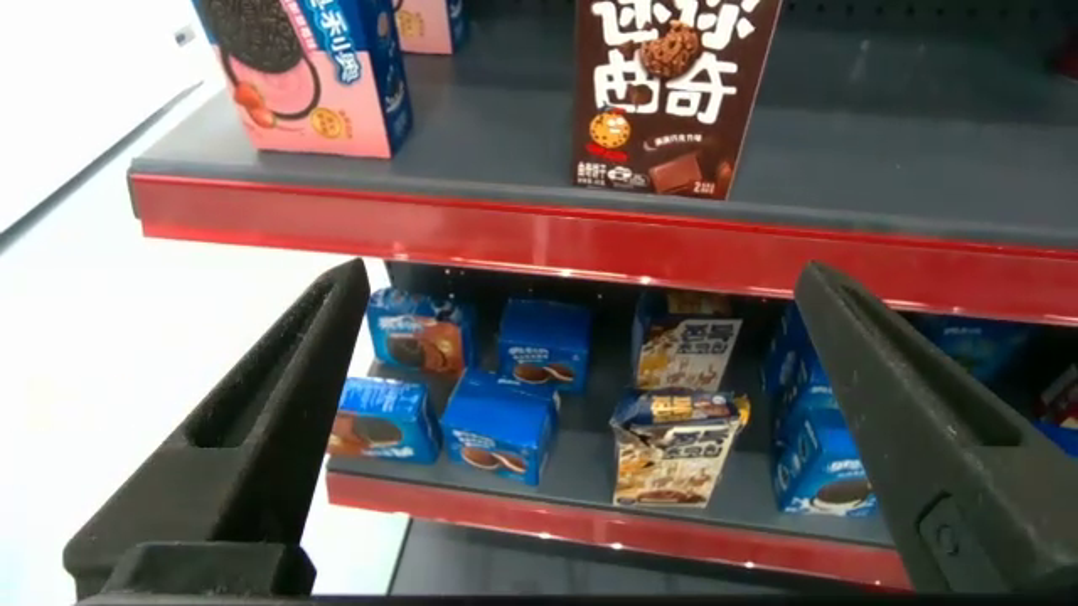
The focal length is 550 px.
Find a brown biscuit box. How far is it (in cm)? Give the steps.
Position in the image: (671, 53)
Edge pixels: (576, 95), (753, 99)
Size in pixels = sqrt((753 - 576)^2 + (99 - 95)^2) = 177 px
True size: about 8.5 cm
Depth = focal length * true size / size in pixels = 550 * 8.5 / 177 = 26.4 cm
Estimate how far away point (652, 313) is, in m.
0.577
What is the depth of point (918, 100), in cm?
37.1
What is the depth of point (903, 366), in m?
0.094
